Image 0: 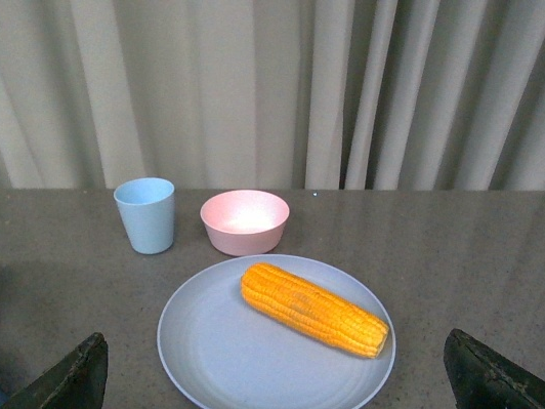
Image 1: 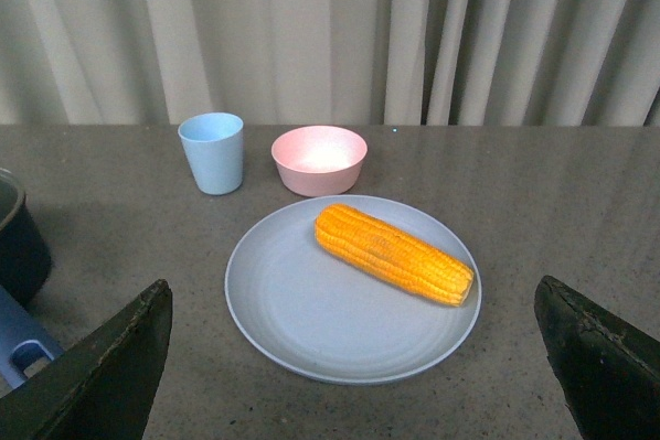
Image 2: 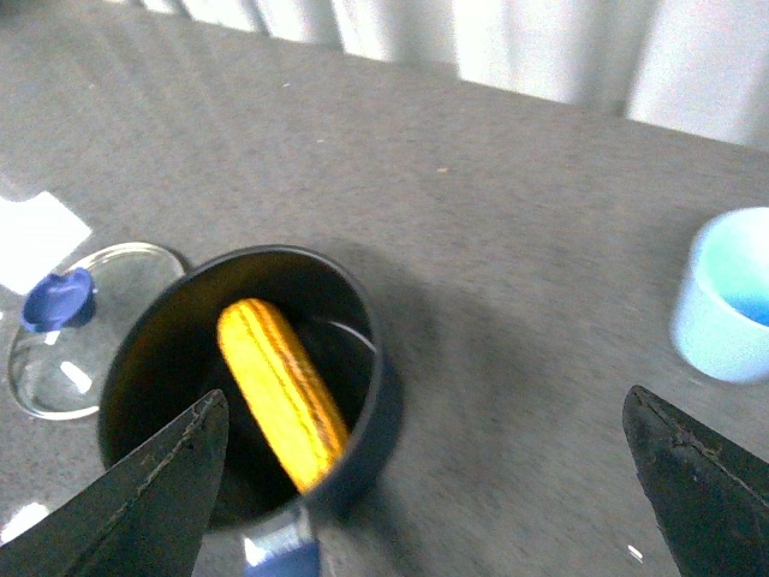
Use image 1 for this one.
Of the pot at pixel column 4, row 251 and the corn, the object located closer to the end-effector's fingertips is the corn.
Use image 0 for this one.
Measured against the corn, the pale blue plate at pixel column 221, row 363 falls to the left in the image.
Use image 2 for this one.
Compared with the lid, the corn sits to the right in the photo.
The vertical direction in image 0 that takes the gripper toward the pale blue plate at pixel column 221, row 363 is down.
